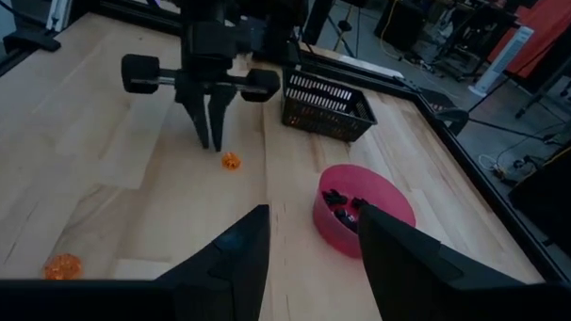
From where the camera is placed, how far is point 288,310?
0.274 m

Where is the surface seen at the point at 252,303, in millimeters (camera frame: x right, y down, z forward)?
(-8, 36, 77)

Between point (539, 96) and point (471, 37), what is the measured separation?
110.3 cm

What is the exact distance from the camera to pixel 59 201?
279mm

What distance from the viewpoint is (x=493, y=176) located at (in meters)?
2.418

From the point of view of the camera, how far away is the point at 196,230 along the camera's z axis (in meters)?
0.305

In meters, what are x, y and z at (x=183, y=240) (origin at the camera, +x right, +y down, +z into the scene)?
(-0.098, 0.076, 0.291)

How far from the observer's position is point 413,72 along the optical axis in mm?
3603

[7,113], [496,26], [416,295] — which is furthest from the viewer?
[496,26]

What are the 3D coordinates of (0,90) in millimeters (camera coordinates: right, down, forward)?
(-334, -82, 356)

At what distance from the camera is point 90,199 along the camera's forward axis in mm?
292

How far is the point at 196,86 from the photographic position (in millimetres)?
362

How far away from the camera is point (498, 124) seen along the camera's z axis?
3217 mm

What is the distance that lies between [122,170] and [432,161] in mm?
509

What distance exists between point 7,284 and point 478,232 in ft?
1.737

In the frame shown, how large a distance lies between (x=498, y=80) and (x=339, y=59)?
14.420ft

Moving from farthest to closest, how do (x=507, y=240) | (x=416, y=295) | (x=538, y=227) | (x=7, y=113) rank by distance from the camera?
(x=538, y=227) → (x=507, y=240) → (x=7, y=113) → (x=416, y=295)

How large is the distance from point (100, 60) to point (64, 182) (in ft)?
0.832

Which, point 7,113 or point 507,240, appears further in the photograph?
point 507,240

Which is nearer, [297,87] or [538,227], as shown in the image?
[297,87]

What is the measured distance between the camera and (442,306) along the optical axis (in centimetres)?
5.8

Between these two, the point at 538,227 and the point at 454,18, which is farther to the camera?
the point at 454,18

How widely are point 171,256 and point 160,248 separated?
0.013 m
